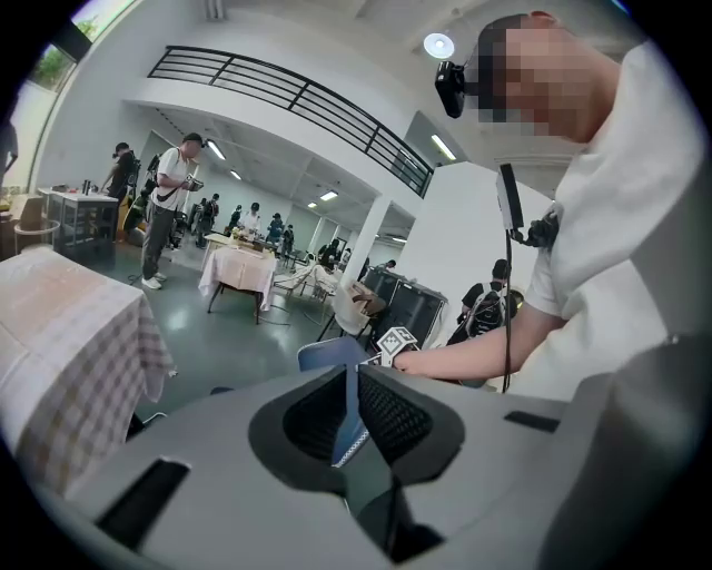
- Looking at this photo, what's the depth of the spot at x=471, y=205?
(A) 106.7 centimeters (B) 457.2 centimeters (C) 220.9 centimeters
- (C) 220.9 centimeters
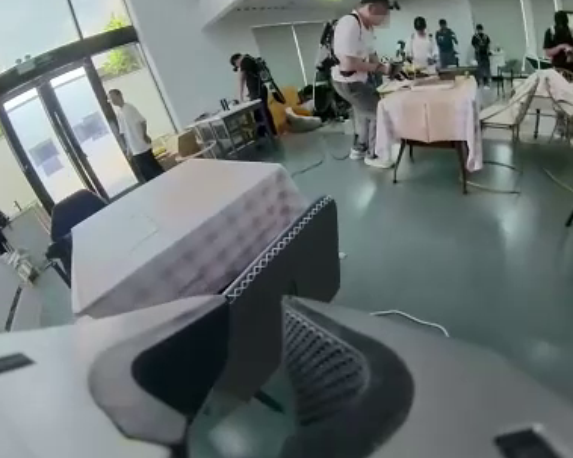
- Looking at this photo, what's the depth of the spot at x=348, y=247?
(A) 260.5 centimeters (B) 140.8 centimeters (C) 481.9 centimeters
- (B) 140.8 centimeters
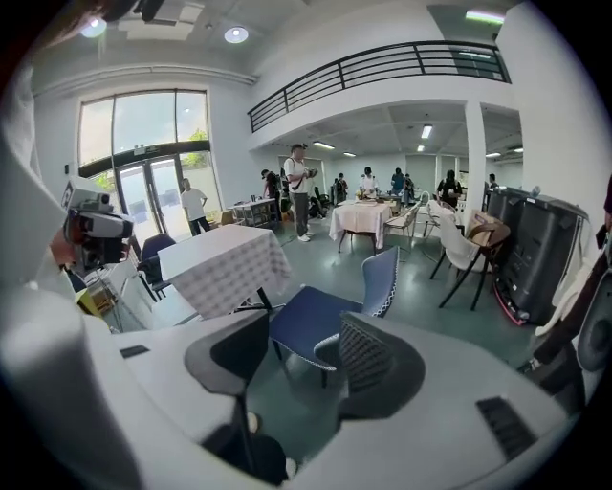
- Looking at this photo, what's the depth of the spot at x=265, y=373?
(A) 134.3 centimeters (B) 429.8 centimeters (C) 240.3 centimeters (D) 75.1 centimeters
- (D) 75.1 centimeters
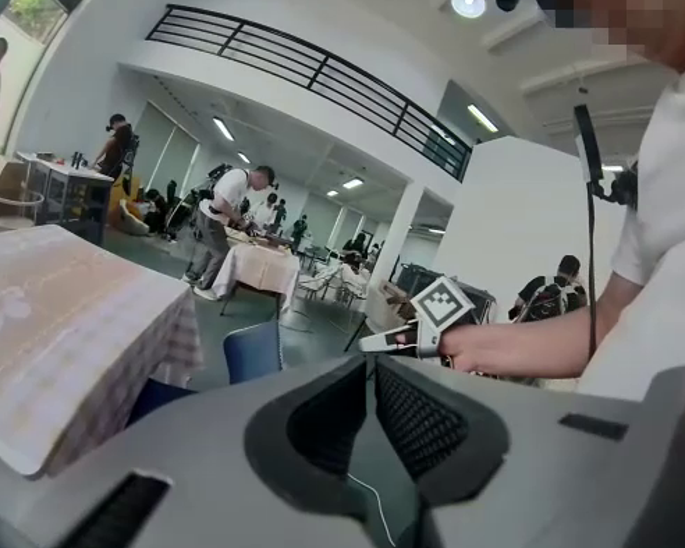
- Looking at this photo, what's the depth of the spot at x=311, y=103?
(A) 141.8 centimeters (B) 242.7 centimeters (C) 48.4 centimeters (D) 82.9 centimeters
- (B) 242.7 centimeters
